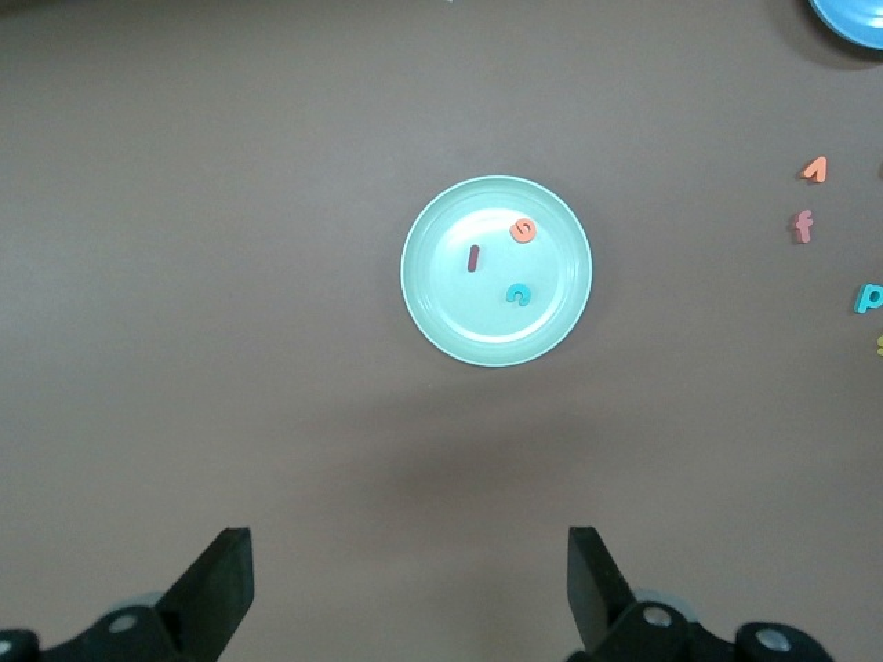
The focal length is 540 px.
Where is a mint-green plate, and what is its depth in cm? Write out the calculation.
Location: (494, 316)
Edge pixels: (496, 175), (496, 366)
Apparent size = 366 − 175 = 191 px
Physical size ≈ 19.7 cm
Depth = focal length × physical size / apparent size = 540 × 19.7 / 191 = 55.7 cm
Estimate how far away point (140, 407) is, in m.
0.607
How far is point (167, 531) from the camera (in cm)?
62.7
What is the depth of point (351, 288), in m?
0.583
